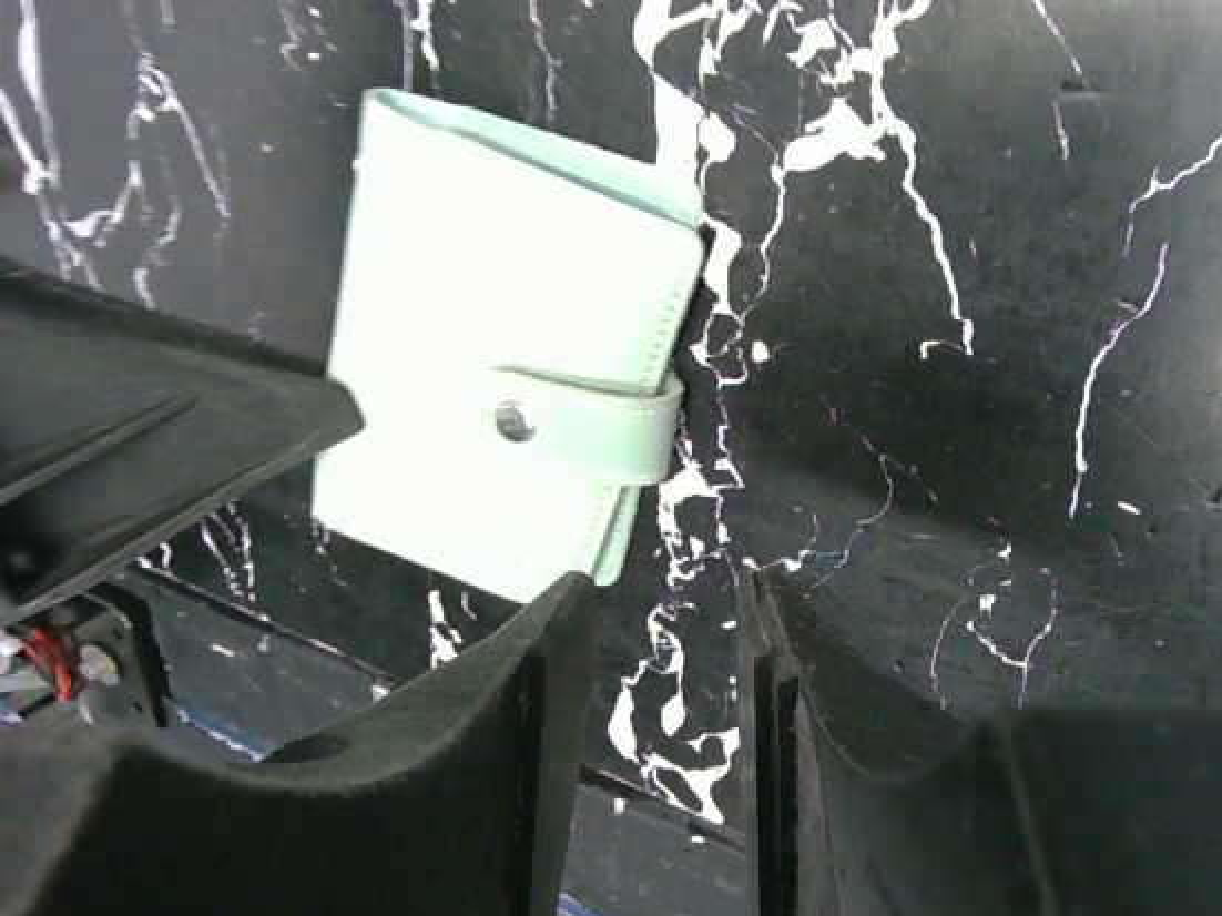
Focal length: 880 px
Query: I need the width of the card holder. Measure in millimeters. Answer in JSON.
Result: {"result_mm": 79}
Query: Camera distance of the card holder? Measure in millimeters. Answer in JSON.
Result: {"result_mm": 180}
